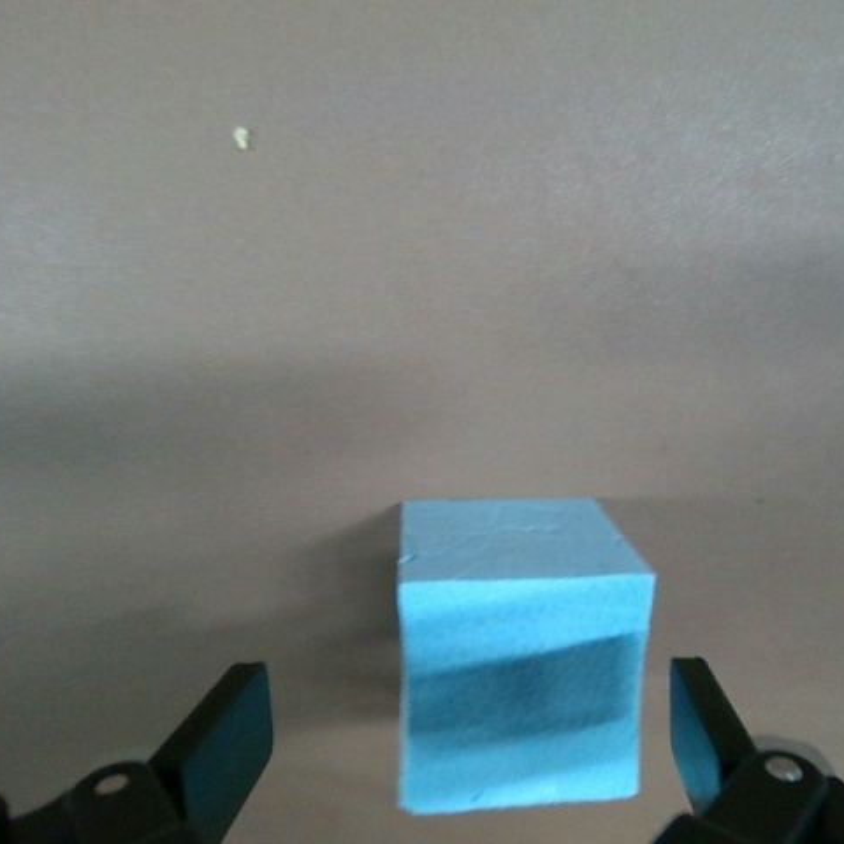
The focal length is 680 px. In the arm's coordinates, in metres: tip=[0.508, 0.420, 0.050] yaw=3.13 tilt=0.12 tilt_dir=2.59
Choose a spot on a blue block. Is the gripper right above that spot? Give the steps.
Blue block: at (524, 596)
Going straight down, the gripper lands at: (471, 672)
Gap right in the picture: about 0.012 m
Gap up in the picture: about 0.024 m
Picture right, in the arm's axes = (cos(yaw), sin(yaw)) = (cos(3.13), sin(3.13)) = (-1.000, 0.012)
Picture up, in the arm's axes = (-sin(yaw), cos(yaw)) = (-0.012, -1.000)
Move = gap right * picture right + gap up * picture up = 0.012 * (-1.000, 0.012) + 0.024 * (-0.012, -1.000) = (-0.012, -0.024) m
Target = tip + move = (0.508, 0.420) + (-0.012, -0.024) = (0.496, 0.396) m
Length of the move = sqrt((-0.012)^2 + (-0.024)^2) = 0.027 m
Lined up (within 0.02 m)? 0.027 >= 0.02, so no
